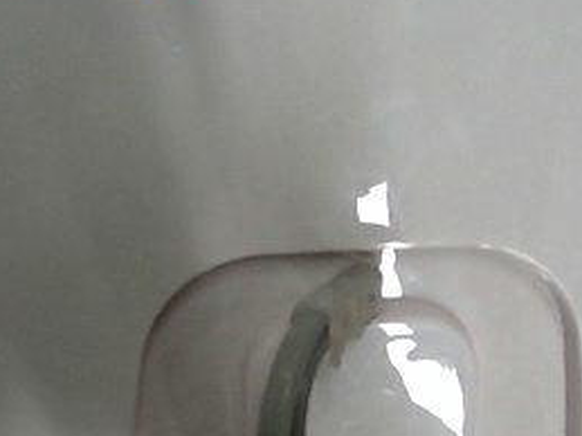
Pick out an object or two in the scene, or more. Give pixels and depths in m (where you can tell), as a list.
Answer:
- lid (1, 194): 0.180 m
- clear-grey handle (297, 430)

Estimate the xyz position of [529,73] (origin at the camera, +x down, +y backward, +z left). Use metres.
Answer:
(-0.030, -0.190, -0.051)

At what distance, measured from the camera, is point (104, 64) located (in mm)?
176

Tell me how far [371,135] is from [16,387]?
3.74 inches

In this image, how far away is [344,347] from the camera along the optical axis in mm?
193

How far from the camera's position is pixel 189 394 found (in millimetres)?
195

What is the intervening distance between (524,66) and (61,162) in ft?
0.323

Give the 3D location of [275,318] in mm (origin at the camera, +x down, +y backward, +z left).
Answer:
(22, -192, 3)

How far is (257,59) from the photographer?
7.07 inches

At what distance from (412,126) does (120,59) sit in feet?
0.201

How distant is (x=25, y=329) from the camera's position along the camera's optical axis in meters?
0.188

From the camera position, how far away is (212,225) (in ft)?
0.617

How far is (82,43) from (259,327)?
6.8 centimetres

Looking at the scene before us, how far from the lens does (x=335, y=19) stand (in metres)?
0.180

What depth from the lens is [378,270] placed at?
197 mm
